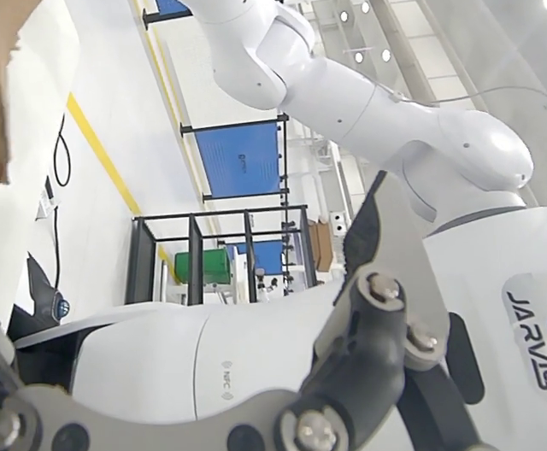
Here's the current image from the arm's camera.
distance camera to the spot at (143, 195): 2.72 meters
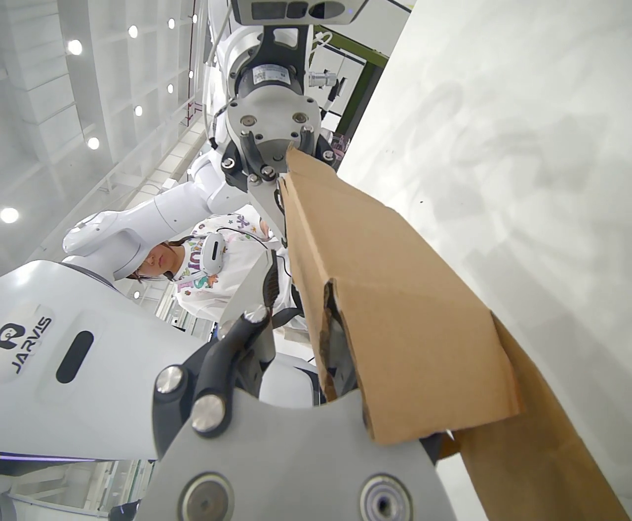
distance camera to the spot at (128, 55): 4.02 meters
